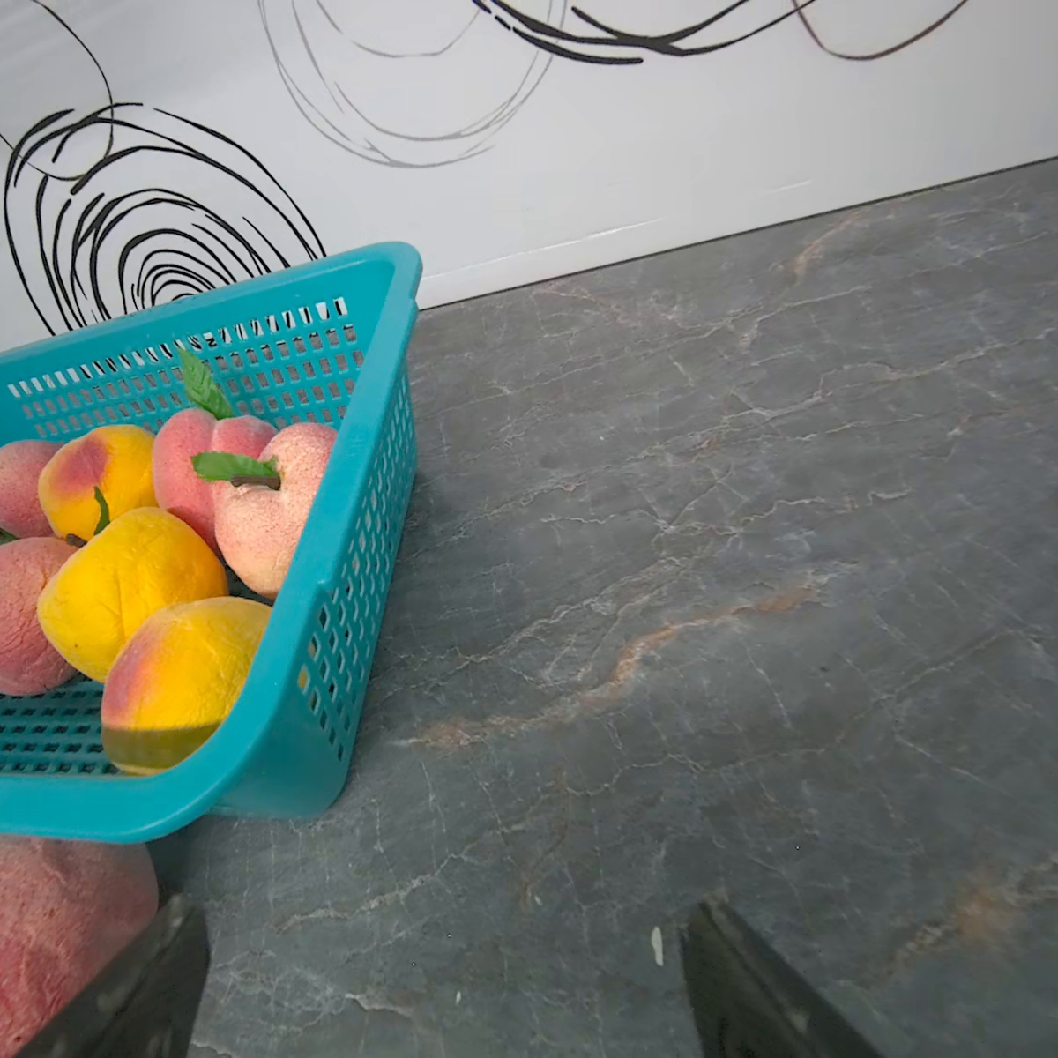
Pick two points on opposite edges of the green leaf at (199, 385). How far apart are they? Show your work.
Physical size ≈ 4.1 cm
Endpoints: (179, 350), (220, 419)
Size in pixels = √((220 − 179)² + (419 − 350)²) = 80 px
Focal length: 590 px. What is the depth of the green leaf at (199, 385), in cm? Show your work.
Distance = focal length × physical size ÷ size in pixels = 590 × 4.1 ÷ 80 = 30.2 cm
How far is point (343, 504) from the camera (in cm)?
18.1
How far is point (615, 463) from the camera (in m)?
0.303
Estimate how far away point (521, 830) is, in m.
0.208
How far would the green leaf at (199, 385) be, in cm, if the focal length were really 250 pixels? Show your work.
Distance = focal length × physical size ÷ size in pixels = 250 × 4.1 ÷ 80 = 12.8 cm
